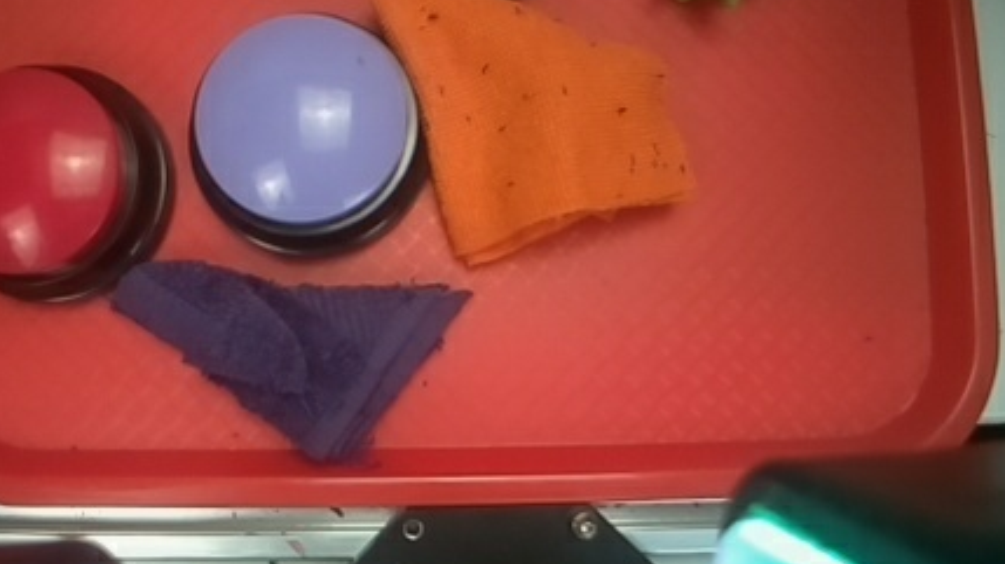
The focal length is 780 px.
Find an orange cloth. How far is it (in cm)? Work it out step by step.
Position in the image: (535, 127)
Edge pixels: (421, 126), (649, 54)
Apparent size = √((649 − 421)² + (126 − 54)²) = 239 px
True size ≈ 8.4 cm
Distance from the camera = focal length × true size / apparent size = 780 × 8.4 / 239 = 27.4 cm
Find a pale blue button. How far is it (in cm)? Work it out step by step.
Position in the image: (308, 132)
Edge pixels: (305, 15), (305, 251)
Apparent size = 251 − 15 = 236 px
True size ≈ 8.3 cm
Distance from the camera = focal length × true size / apparent size = 780 × 8.3 / 236 = 27.4 cm
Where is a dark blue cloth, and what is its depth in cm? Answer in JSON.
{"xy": [298, 349], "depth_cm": 27.8}
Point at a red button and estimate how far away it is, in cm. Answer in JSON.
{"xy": [43, 179], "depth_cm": 25.7}
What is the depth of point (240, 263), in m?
0.292
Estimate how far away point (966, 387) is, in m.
0.281
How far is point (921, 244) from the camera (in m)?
0.298
